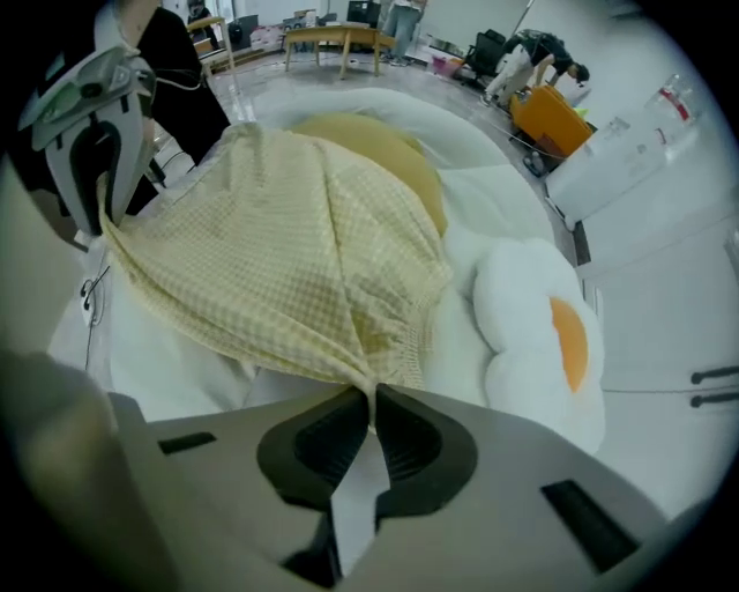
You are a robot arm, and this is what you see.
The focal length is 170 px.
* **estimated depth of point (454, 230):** 25.5 cm
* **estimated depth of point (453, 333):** 19.2 cm
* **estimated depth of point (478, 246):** 24.8 cm
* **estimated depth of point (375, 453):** 13.9 cm
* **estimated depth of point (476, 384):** 16.2 cm
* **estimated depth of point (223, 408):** 13.8 cm
